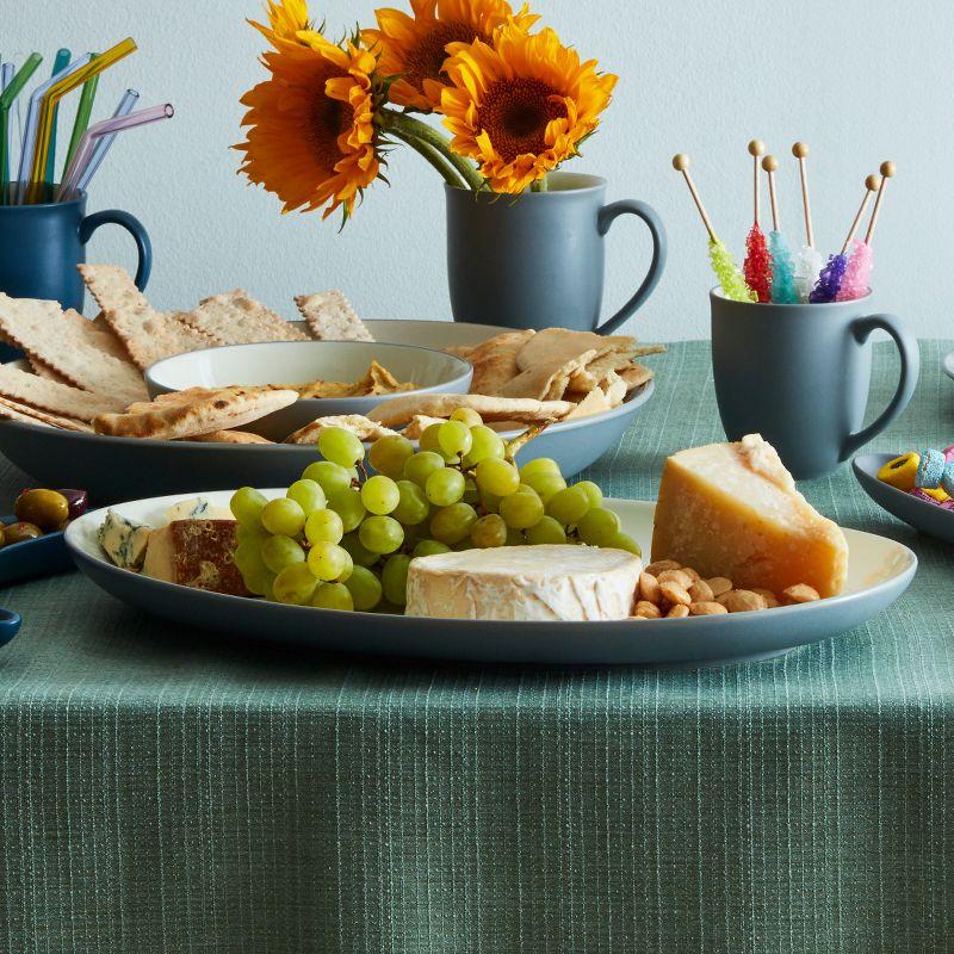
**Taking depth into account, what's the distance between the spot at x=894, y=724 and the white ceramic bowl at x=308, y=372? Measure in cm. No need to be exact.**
50 centimetres

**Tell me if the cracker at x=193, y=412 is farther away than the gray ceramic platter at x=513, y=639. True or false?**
True

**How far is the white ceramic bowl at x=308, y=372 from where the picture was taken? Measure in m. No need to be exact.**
1.28 metres

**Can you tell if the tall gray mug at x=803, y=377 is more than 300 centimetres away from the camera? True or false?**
False

